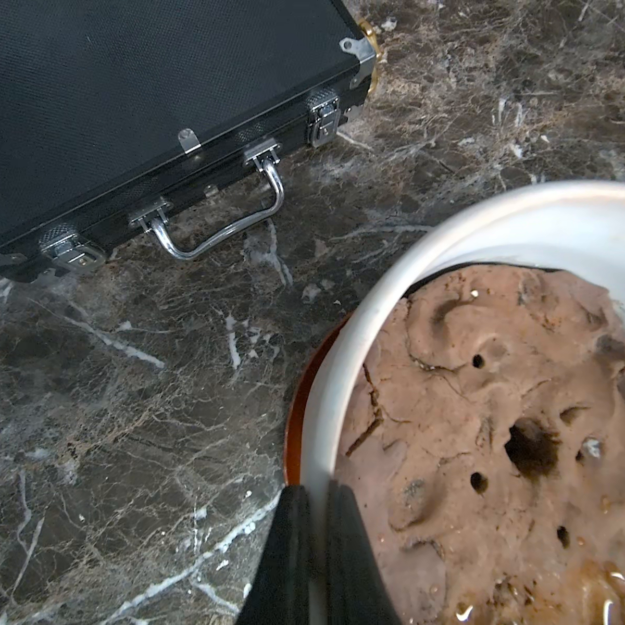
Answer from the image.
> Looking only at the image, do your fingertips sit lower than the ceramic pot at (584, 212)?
Yes.
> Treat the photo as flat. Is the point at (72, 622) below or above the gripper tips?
Below.
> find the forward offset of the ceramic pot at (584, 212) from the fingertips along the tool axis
5.9 centimeters.
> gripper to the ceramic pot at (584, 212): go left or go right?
Right.
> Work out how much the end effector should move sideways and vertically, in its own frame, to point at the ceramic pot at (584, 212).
Right 9.2 centimeters / up 6.0 centimeters.
